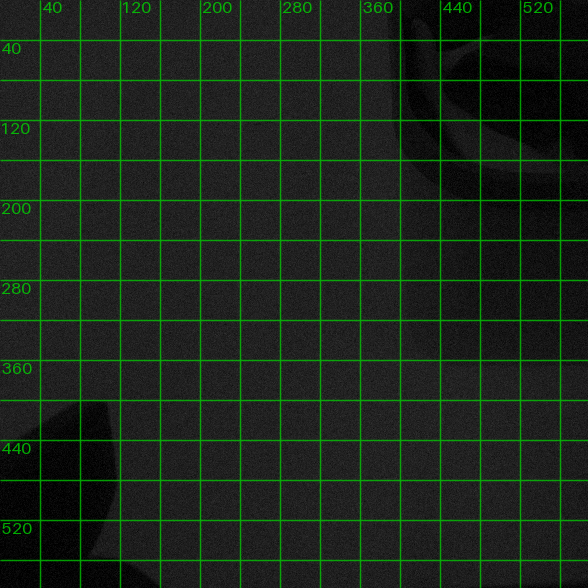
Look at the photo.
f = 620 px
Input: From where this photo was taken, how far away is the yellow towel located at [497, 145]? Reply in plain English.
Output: It's roughly 0.398 m from the lens.
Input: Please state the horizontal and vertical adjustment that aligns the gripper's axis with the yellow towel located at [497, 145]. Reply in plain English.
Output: 0.101 m right and 0.009 m up, roughly.
